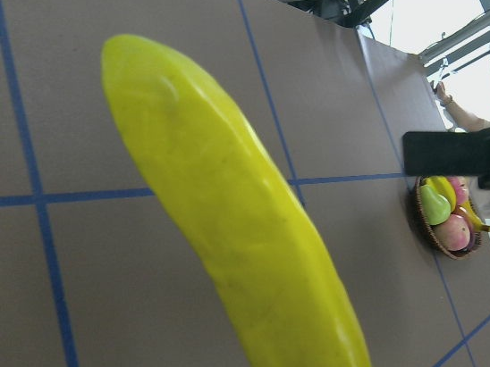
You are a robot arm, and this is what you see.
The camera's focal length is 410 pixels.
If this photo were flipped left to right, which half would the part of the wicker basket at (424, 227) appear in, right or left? left
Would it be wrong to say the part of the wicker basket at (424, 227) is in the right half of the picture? no
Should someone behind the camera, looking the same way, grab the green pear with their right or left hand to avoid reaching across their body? right
